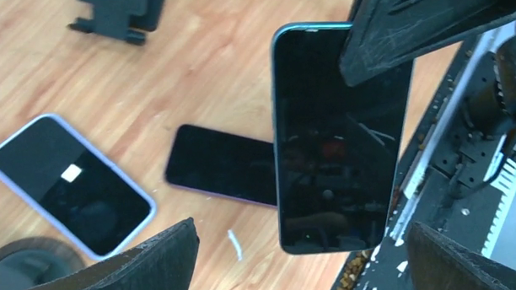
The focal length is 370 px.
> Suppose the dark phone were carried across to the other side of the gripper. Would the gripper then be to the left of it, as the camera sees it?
yes
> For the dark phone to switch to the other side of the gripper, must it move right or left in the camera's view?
right
